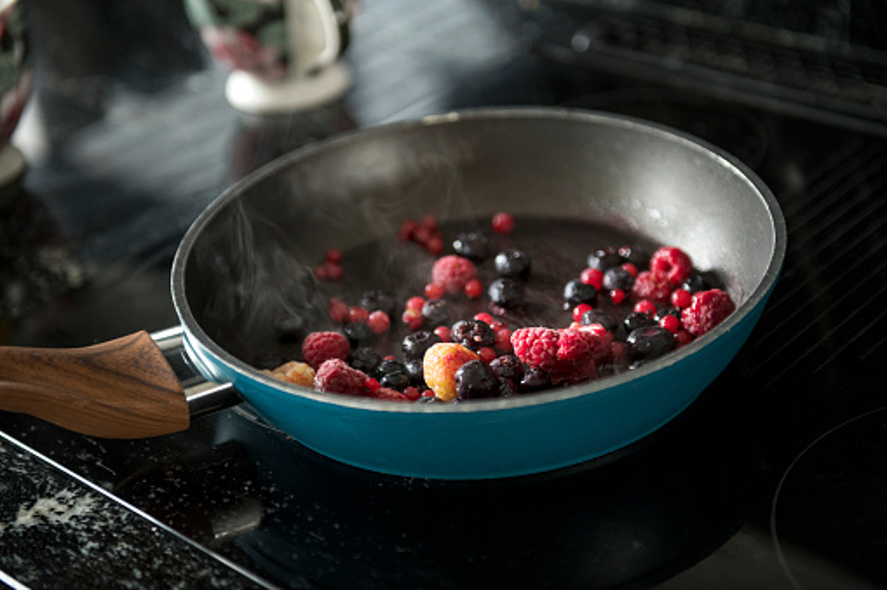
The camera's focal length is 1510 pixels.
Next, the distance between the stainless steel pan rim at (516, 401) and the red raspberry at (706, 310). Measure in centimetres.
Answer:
around 13.3 cm
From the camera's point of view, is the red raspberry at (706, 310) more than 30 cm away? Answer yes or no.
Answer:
yes
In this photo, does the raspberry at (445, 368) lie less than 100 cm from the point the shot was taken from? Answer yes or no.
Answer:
yes
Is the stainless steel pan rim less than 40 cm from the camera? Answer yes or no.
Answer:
no
